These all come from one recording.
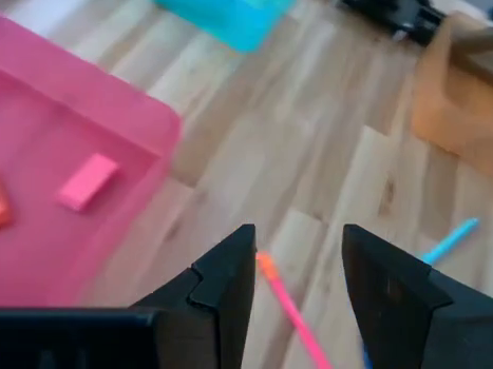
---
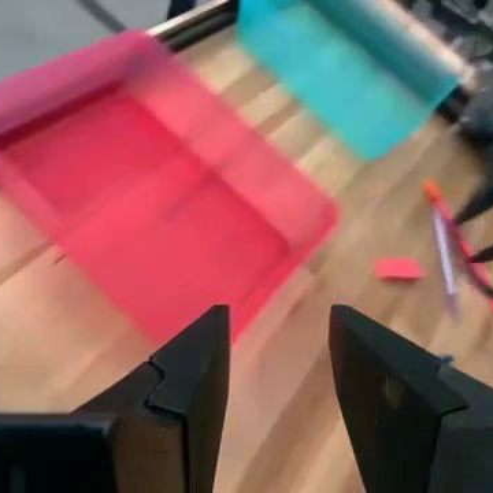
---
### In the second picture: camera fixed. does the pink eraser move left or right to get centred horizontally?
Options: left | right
left

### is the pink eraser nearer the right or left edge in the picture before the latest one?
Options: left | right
left

